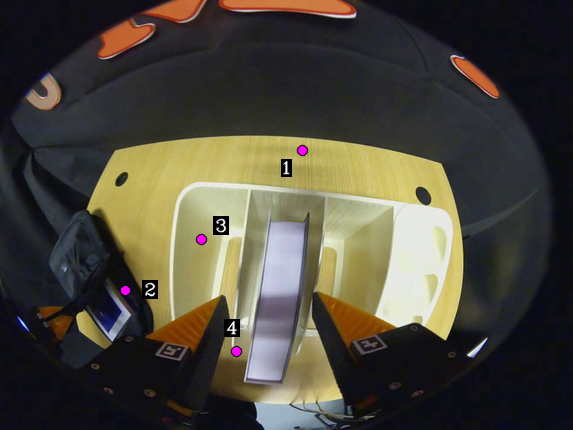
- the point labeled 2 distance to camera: 27.8 cm
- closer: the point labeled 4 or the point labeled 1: the point labeled 4
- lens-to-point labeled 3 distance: 26.5 cm
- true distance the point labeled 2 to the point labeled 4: 29.0 cm
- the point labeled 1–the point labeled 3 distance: 30.2 cm
